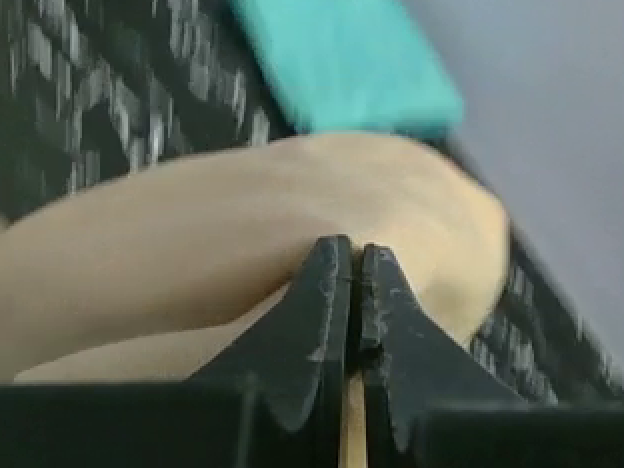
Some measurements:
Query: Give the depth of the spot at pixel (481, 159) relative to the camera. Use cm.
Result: Roughly 94.5 centimetres.
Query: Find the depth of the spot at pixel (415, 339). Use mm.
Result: 95 millimetres from the camera.
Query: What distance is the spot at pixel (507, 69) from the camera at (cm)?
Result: Maybe 89.0 centimetres.
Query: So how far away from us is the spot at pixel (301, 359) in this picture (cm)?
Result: I'd say 8.9 centimetres.
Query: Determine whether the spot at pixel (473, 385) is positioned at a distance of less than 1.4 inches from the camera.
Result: no
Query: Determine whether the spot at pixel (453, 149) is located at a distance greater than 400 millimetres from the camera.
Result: yes
